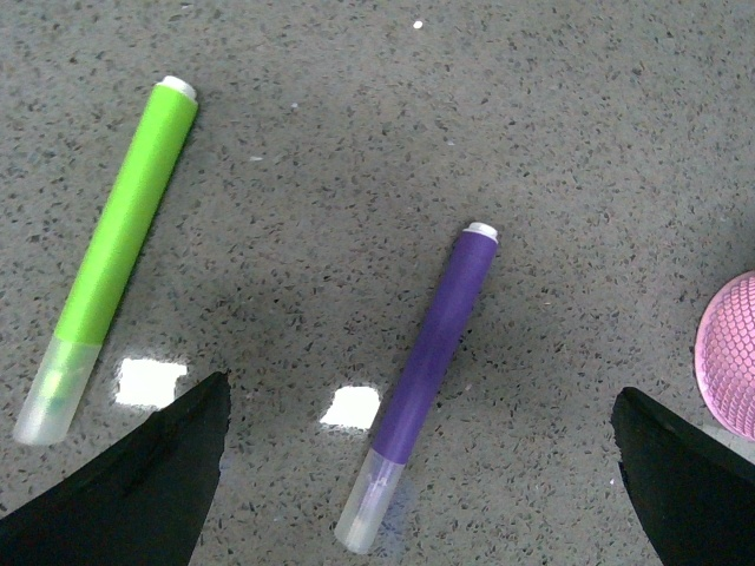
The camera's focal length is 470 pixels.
[INFO] the purple pen approach-axis distance ahead of gripper: 59 millimetres
